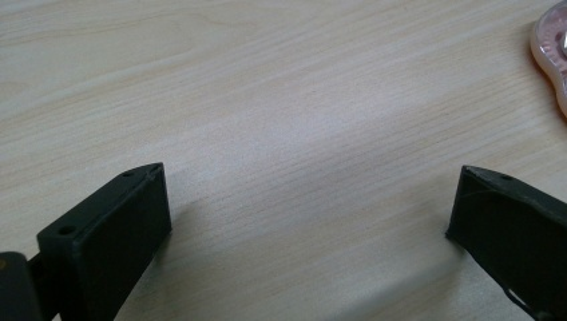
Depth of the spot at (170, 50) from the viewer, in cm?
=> 13.3 centimetres.
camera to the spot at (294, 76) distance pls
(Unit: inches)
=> 4.9 inches.
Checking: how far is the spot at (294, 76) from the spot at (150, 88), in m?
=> 0.062 metres.
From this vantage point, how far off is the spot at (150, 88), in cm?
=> 12.3 centimetres.
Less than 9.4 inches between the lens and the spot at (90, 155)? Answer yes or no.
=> Yes.
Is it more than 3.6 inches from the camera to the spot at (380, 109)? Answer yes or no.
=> Yes.
